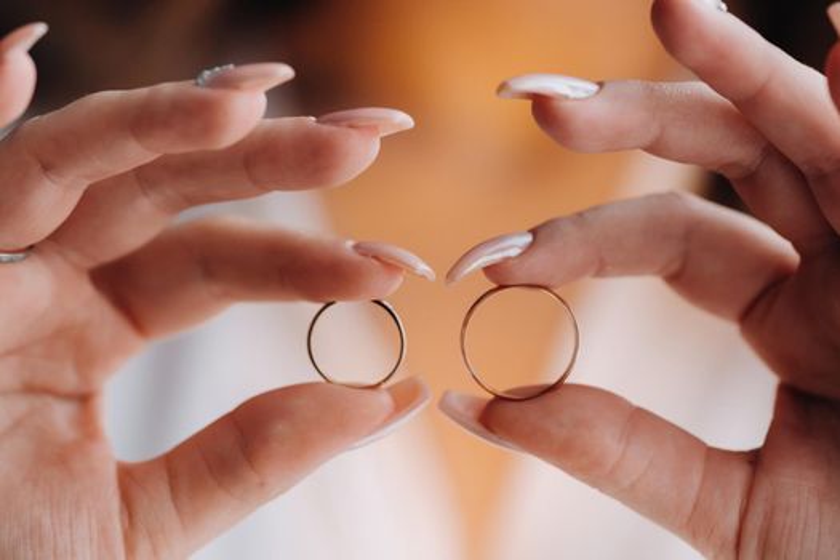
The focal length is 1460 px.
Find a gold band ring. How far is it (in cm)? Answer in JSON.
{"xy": [541, 388], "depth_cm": 25.3}
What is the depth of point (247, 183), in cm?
24.5
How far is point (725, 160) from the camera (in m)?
0.250
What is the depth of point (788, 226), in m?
0.252
